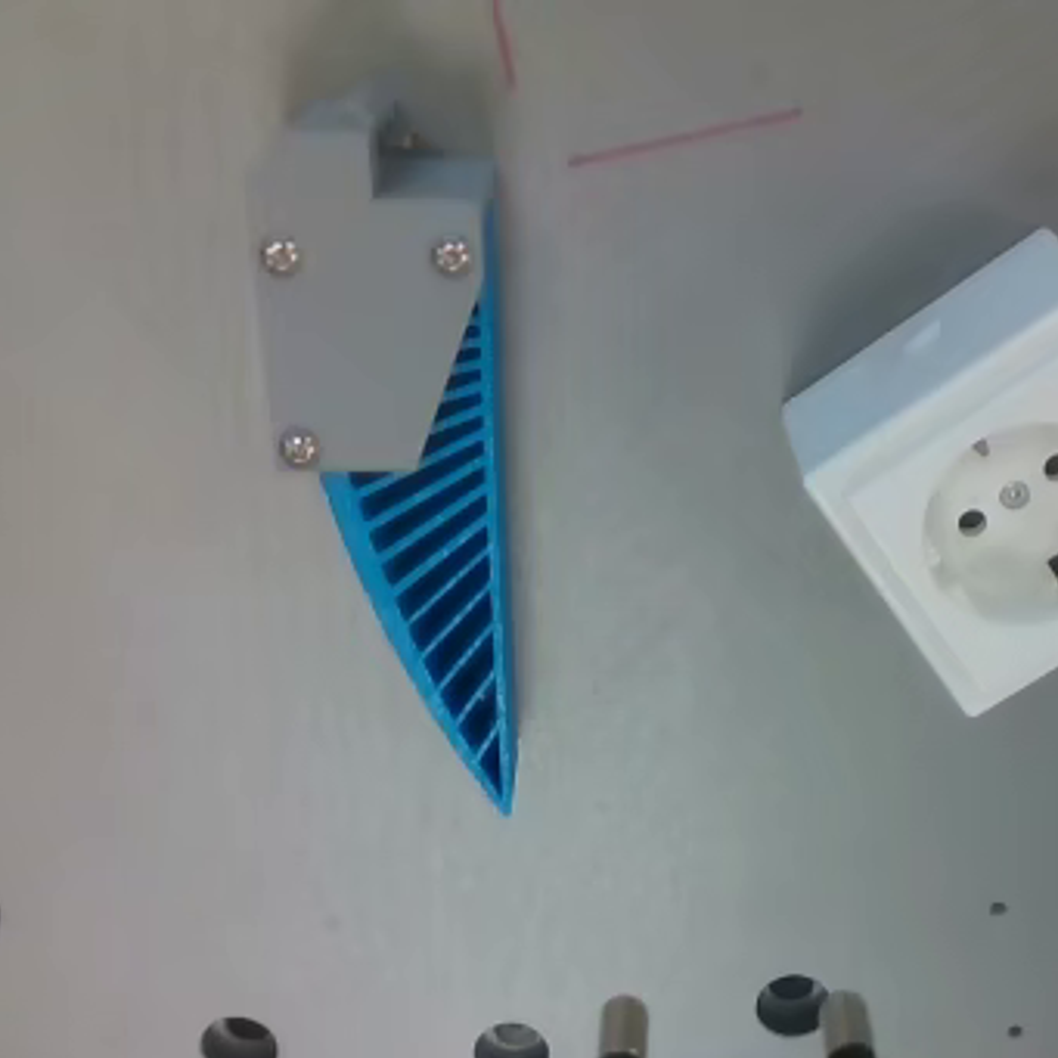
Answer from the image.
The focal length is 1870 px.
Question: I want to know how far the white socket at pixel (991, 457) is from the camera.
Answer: 13.8 in

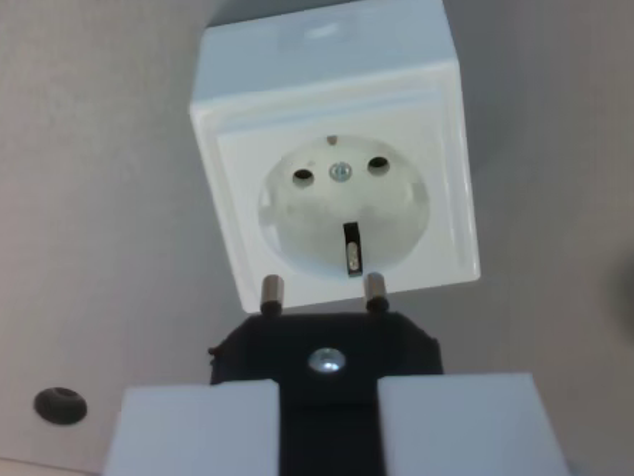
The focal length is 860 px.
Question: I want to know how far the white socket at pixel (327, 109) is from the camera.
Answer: 7.5 in

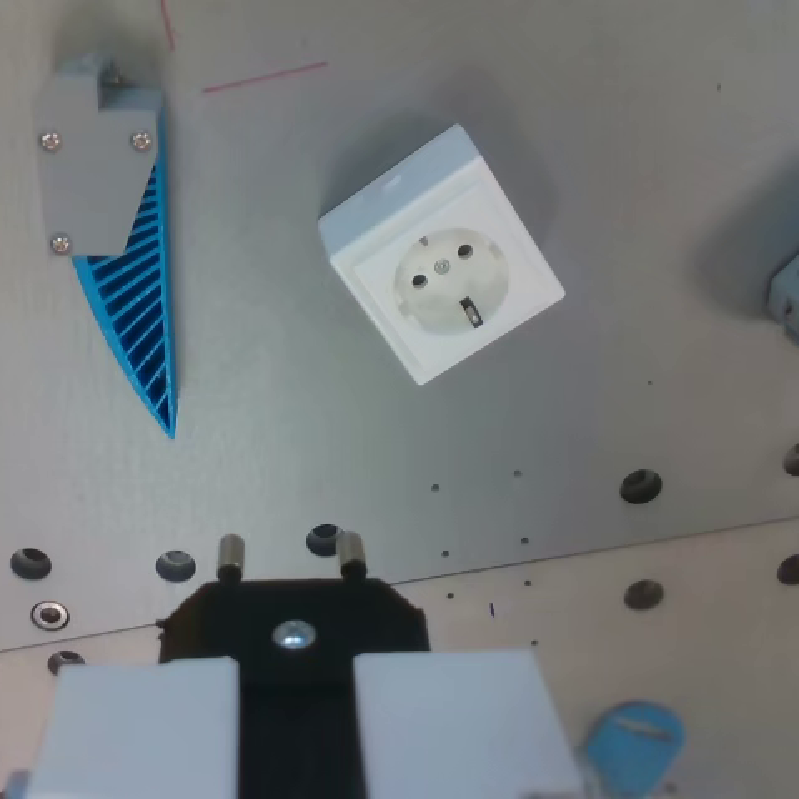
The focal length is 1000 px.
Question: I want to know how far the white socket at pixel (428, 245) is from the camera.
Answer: 13.8 in

